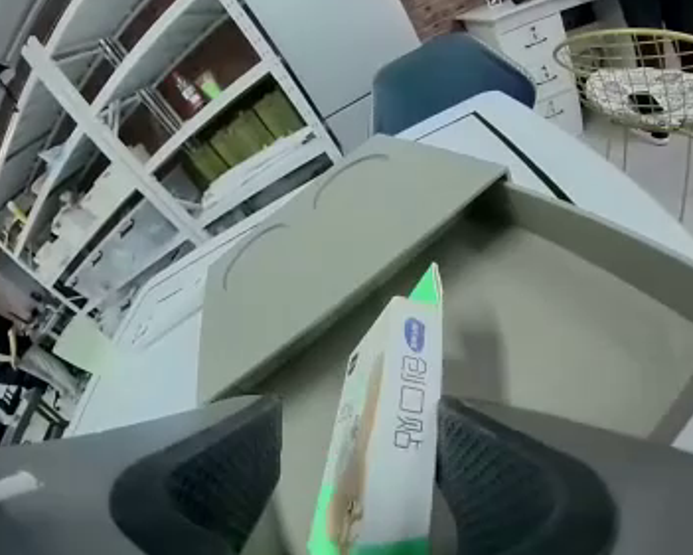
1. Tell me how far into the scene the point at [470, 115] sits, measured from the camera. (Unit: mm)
The picture puts the point at [470, 115] at a depth of 326 mm.
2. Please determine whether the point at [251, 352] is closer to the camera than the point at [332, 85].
Yes.
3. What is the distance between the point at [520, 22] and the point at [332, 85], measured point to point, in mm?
The distance of the point at [520, 22] from the point at [332, 85] is about 866 mm.
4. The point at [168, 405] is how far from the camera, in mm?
From where the picture was taken, the point at [168, 405] is about 280 mm away.
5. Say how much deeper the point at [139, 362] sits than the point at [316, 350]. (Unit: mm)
Taking the point at [316, 350] as the reference, the point at [139, 362] is farther away by 177 mm.
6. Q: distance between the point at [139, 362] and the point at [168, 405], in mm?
The 3D distance between the point at [139, 362] and the point at [168, 405] comes to 158 mm.
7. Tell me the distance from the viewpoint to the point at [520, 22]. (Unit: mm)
The picture puts the point at [520, 22] at a depth of 880 mm.
